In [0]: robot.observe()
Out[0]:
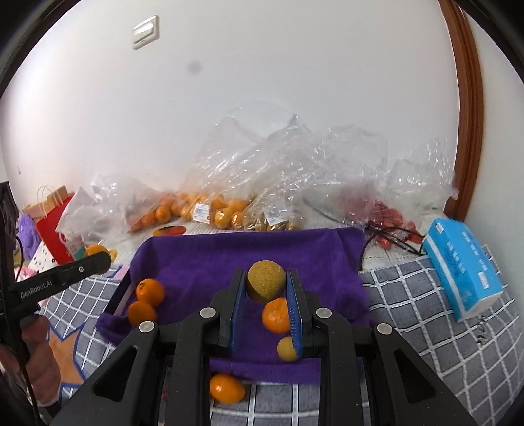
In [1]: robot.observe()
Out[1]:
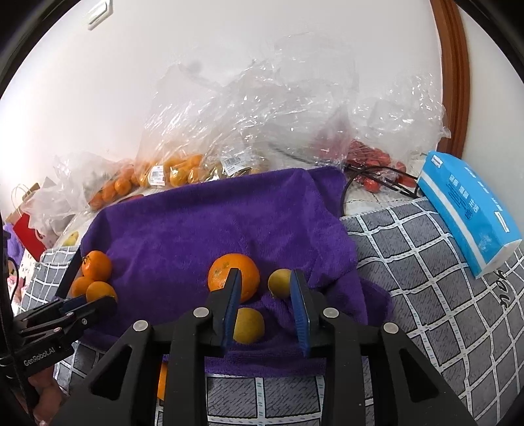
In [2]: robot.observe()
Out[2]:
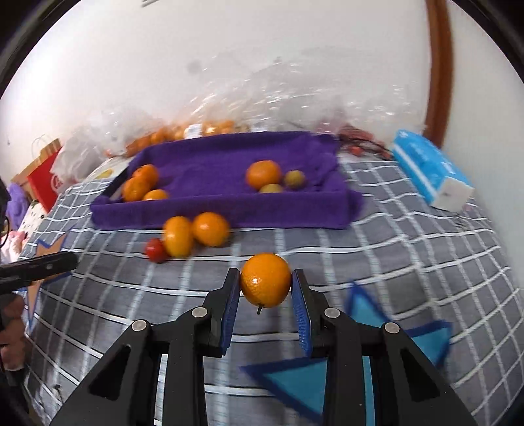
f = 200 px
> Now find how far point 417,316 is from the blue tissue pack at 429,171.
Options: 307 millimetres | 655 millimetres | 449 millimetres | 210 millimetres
210 millimetres
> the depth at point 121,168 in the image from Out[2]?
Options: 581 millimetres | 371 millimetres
371 millimetres
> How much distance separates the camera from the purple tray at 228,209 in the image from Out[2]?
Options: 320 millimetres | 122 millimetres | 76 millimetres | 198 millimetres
198 millimetres
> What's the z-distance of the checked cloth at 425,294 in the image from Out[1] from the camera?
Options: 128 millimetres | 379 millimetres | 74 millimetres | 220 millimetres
128 millimetres
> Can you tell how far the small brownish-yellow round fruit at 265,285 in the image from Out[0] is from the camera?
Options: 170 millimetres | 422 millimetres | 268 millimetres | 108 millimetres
108 millimetres
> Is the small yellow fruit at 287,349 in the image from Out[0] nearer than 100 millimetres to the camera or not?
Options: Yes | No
No
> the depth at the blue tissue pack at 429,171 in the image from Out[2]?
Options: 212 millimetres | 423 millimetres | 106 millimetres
212 millimetres
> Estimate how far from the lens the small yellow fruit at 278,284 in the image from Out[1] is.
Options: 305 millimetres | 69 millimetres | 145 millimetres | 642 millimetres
145 millimetres
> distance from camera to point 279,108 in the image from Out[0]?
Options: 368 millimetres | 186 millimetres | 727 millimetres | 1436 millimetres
368 millimetres
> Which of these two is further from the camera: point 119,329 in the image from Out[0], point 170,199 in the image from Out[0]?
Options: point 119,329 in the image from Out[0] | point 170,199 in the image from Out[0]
point 170,199 in the image from Out[0]
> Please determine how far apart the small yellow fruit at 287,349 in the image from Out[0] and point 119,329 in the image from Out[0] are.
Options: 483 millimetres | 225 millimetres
225 millimetres
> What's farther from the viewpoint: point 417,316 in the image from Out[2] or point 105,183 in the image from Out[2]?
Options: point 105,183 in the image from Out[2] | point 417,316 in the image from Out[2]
point 105,183 in the image from Out[2]
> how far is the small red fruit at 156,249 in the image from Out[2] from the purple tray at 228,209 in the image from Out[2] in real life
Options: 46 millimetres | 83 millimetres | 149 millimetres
83 millimetres
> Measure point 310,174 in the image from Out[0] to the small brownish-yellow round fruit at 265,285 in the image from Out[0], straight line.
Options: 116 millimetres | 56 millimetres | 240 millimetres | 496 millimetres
240 millimetres
